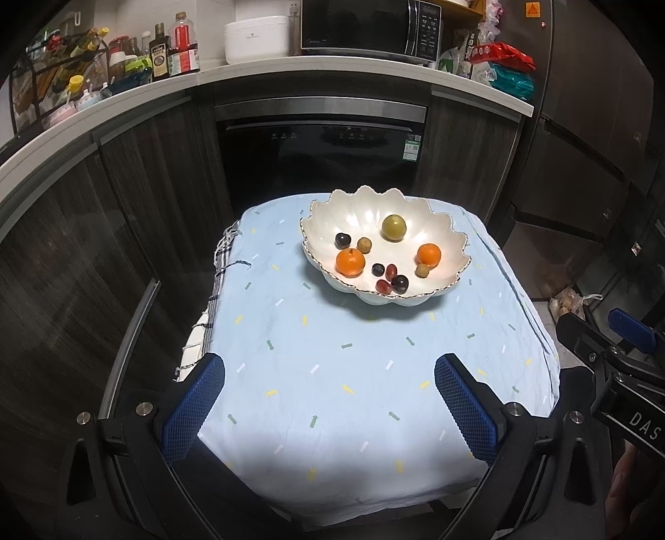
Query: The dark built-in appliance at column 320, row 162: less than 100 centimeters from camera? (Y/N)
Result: Y.
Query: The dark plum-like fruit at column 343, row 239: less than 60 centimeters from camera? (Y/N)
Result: Y.
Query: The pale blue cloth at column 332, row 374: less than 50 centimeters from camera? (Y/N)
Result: Y.
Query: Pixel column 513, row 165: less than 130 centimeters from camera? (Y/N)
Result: Y.
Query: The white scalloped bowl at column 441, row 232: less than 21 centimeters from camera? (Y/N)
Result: N.
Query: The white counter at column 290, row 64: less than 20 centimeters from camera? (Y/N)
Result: N.
